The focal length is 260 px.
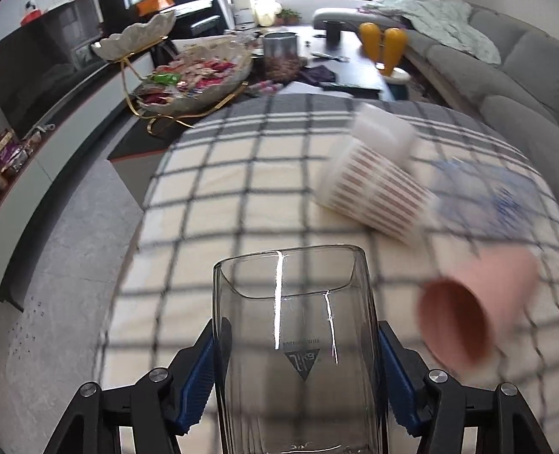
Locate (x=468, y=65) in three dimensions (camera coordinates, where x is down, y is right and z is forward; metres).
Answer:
(-0.844, 0.891, 0.849)

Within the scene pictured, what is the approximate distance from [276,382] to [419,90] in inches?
77.22

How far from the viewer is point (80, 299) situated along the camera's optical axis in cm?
75.6

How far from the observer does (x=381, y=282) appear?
0.196 m

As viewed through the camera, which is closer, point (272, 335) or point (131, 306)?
point (272, 335)

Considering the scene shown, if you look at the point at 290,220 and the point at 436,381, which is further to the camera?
the point at 290,220

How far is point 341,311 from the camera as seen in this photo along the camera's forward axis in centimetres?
9.3

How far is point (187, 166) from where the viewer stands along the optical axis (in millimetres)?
305

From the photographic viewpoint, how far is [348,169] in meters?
0.192

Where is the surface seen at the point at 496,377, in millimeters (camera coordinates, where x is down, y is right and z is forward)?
(117, 176, 130)

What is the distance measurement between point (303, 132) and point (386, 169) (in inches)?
6.37

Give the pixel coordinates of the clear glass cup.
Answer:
[297,365]

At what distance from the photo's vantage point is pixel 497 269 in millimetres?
127

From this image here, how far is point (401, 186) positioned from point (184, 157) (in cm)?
25.9

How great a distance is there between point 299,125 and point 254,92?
0.331 m

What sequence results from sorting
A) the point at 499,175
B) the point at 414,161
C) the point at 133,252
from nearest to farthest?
the point at 499,175, the point at 133,252, the point at 414,161

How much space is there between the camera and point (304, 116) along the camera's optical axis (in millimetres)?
348

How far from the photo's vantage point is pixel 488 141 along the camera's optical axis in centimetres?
30.7
